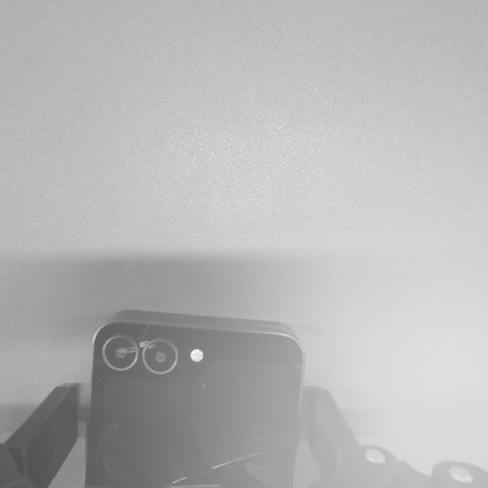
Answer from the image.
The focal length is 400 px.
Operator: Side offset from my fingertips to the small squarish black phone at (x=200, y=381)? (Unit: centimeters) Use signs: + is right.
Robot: 0.4
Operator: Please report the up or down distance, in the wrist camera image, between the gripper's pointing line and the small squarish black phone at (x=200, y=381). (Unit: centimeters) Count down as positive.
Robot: -2.1
